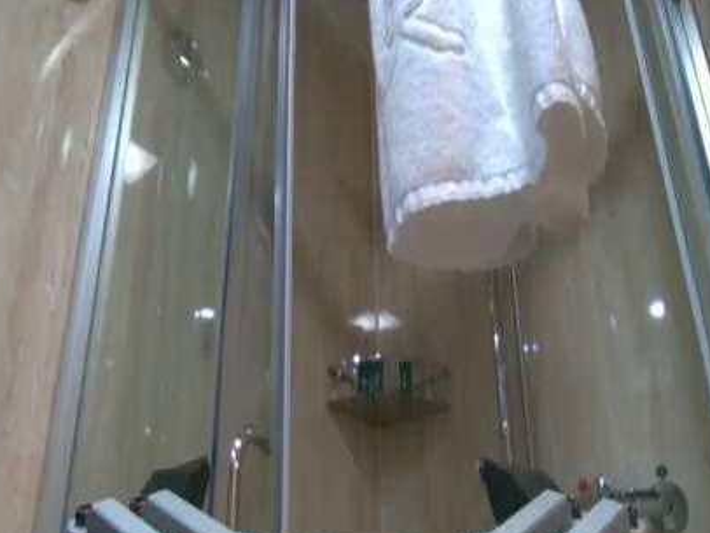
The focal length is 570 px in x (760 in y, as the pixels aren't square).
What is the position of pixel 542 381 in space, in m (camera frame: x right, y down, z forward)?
(0.403, 0.187, 1.254)

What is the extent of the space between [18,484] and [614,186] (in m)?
1.20

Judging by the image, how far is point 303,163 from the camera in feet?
4.91

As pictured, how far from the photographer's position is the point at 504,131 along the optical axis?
21.05 inches

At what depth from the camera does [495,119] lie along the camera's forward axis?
0.54 m

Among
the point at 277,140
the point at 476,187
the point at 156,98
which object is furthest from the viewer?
the point at 156,98

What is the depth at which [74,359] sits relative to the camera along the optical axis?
875 mm

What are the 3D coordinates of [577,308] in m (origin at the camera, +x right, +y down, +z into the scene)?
(0.472, 0.067, 1.244)

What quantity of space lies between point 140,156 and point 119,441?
1.340 feet

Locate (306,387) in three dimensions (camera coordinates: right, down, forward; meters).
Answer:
(-0.113, 0.207, 1.296)

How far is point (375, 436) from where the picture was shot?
146.4 centimetres

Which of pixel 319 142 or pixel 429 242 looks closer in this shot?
pixel 429 242

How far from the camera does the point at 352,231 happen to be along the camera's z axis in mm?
1596

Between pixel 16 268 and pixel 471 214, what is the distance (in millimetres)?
716

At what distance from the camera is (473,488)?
51.04 inches

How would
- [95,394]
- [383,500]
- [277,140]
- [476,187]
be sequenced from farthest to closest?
[383,500] > [95,394] > [277,140] > [476,187]

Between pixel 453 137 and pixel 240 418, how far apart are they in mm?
314

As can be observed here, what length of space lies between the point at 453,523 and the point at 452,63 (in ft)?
3.15

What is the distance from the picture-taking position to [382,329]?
1.58 metres

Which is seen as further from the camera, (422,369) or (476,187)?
(422,369)

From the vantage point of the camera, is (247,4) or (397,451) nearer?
(247,4)

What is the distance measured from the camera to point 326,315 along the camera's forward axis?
142.7cm

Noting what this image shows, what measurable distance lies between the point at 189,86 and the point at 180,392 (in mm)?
454
